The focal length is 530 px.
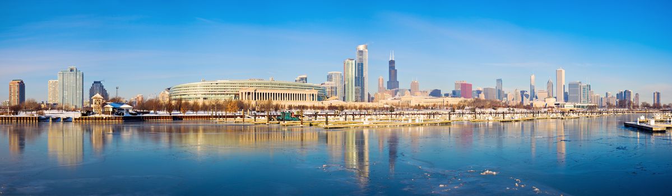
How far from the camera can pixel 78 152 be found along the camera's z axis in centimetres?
2445

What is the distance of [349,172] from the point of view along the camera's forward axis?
1786cm

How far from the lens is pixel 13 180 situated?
52.6ft

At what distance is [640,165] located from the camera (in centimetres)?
1991

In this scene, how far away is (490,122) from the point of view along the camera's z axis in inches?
2611

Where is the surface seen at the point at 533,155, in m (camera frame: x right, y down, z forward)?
(8.65, 2.52, 23.25)

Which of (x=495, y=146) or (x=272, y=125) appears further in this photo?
(x=272, y=125)

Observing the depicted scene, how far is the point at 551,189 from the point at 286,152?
12606mm

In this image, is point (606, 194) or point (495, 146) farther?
point (495, 146)

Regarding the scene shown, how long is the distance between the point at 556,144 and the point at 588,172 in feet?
37.8

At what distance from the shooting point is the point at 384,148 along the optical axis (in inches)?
1040

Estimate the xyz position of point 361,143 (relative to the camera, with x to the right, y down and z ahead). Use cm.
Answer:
(141, 252, 2967)

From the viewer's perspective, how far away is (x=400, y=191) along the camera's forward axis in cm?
1442

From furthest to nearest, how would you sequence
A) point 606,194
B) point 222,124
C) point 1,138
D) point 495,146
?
point 222,124 → point 1,138 → point 495,146 → point 606,194

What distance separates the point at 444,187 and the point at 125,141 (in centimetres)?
2257

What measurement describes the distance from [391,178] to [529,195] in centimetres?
425

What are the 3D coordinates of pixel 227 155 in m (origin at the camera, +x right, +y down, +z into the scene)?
(-4.70, 2.51, 22.91)

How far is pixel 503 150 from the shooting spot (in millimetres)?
25438

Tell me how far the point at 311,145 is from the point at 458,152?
7.72 m

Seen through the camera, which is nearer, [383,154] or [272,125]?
[383,154]

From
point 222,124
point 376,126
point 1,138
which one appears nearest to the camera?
point 1,138

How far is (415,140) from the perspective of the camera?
32.0m

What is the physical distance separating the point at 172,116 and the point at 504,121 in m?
47.2
